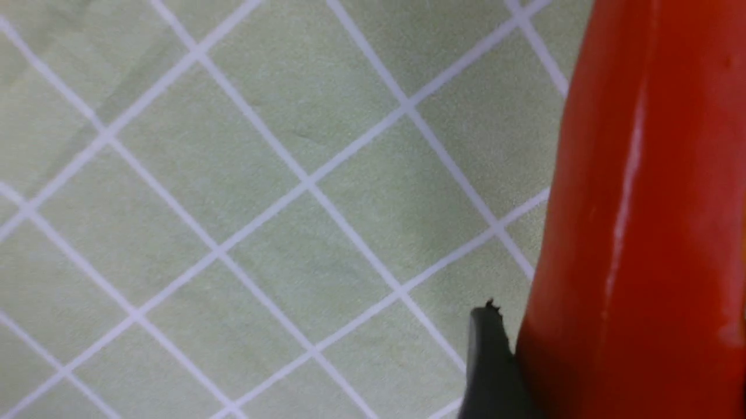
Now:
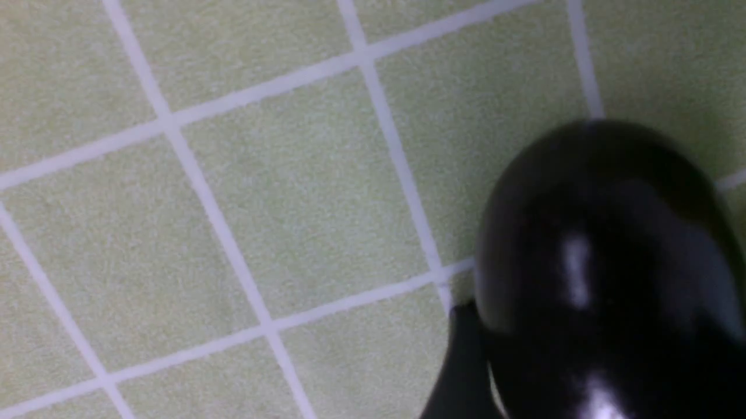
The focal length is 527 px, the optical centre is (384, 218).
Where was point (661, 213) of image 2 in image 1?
out of view
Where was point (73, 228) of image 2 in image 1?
out of view
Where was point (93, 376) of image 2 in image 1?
out of view
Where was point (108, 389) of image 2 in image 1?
out of view
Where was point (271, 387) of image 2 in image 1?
out of view
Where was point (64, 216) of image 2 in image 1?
out of view
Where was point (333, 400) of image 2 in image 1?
out of view
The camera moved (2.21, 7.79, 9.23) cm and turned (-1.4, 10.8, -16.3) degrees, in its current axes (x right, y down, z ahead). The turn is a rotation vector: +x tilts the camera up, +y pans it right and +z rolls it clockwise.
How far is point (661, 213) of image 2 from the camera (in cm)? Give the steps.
Same point in image 1: out of view, so can't triangulate
Depth ≈ 8.2 cm
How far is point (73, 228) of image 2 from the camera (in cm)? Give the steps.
Same point in image 1: out of view, so can't triangulate
Depth ≈ 10.6 cm
